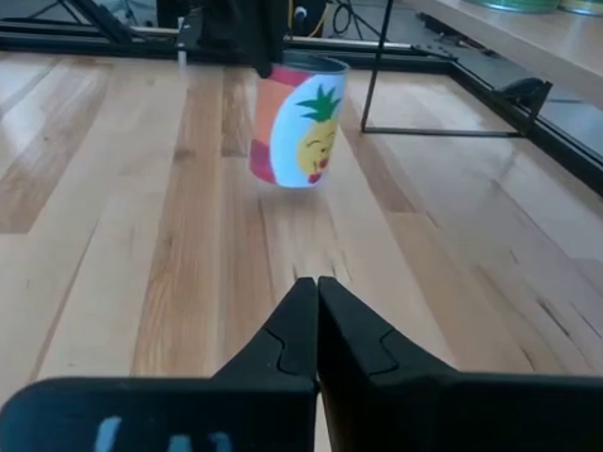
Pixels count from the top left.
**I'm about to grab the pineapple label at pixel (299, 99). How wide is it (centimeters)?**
6.1 centimeters.

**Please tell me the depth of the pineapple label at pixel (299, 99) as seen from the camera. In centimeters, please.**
27.4 centimeters.

